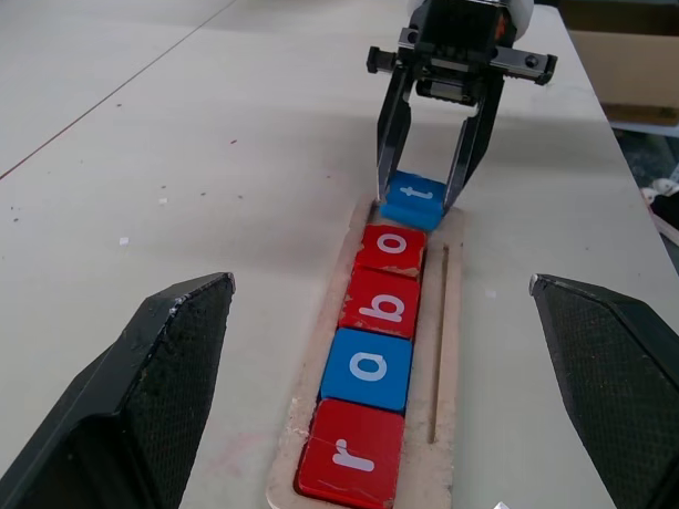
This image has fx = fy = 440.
Would you say point [499, 391] lies more than 8.5 centimetres from where the camera is?
A) Yes
B) No
A
Estimate the camera's range to point [394, 372].
A) 3.3 centimetres
B) 5.7 centimetres
C) 16.5 centimetres
D) 9.7 centimetres
C
what is distance of point [125, 499] to the camera
A) 6.2 centimetres
B) 2.8 centimetres
C) 1.3 centimetres
A
Is point [13, 151] further back in the scene than point [566, 304]?
A) No
B) Yes
B
